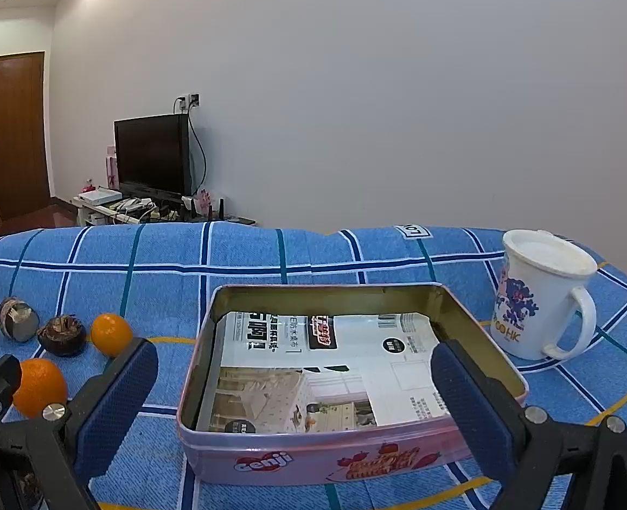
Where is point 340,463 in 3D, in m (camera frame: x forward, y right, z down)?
(0.149, 0.016, 0.109)

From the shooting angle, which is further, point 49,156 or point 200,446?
point 49,156

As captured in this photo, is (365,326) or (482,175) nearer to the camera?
(365,326)

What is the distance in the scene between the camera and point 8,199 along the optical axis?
272.2cm

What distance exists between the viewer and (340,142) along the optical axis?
1297 mm

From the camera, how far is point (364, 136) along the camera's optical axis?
4.065ft

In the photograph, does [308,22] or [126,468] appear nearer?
[126,468]

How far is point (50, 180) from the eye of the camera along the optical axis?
319.2 cm

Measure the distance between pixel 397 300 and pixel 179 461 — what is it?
225 millimetres

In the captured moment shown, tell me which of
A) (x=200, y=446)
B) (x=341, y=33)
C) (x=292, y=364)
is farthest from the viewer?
(x=341, y=33)

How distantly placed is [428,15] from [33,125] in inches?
170.69

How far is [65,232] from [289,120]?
3.986 ft

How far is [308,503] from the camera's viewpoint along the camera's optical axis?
0.145 m

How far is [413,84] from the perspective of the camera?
1.071 meters

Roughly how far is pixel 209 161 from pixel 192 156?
5.34 inches

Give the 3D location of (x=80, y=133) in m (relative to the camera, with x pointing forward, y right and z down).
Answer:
(2.456, -2.208, -1.151)

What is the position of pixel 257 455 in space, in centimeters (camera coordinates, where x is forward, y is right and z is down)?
(14.0, -2.6, 9.8)

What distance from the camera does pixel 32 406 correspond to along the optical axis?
0.144 meters

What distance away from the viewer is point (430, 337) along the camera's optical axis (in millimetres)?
289

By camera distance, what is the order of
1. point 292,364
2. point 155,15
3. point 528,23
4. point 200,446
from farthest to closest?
point 155,15, point 528,23, point 292,364, point 200,446

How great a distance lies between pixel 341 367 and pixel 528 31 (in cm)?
124.1

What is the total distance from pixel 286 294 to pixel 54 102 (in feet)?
13.893

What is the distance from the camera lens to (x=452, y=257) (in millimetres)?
353
